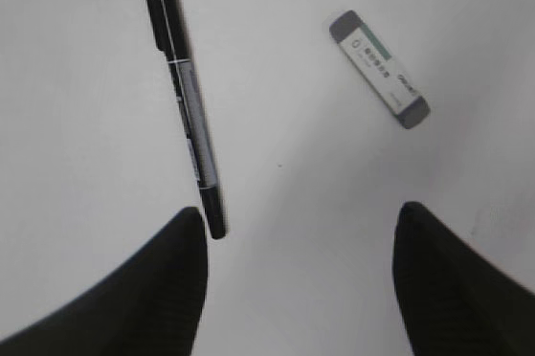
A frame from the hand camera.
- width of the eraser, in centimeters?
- Looks like 1.6 centimetres.
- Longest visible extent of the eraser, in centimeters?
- close to 6.5 centimetres
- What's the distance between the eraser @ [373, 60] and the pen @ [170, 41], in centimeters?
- Approximately 9.5 centimetres.
